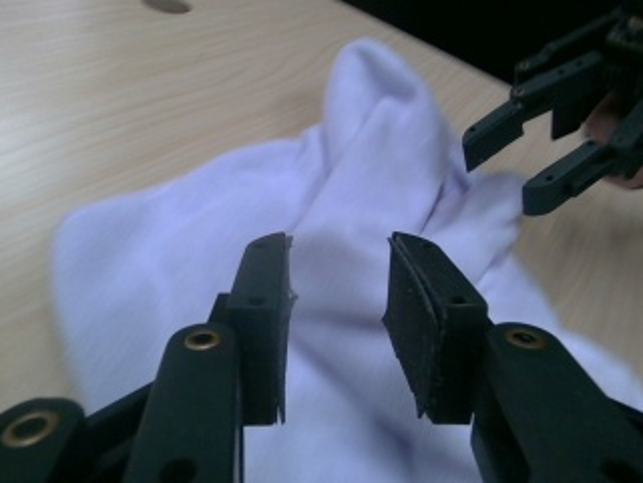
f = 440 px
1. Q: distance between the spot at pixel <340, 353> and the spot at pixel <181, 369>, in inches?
Looks like 5.8 in.
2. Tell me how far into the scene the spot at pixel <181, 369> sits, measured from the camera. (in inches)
Somewhere near 2.4 in.
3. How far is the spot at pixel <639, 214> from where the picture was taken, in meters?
It's roughly 0.422 m from the lens.
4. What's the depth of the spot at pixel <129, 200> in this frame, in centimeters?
About 24.0 cm from the camera.
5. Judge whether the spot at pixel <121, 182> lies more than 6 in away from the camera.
Yep.
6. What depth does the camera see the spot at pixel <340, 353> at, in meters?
That's 0.202 m.
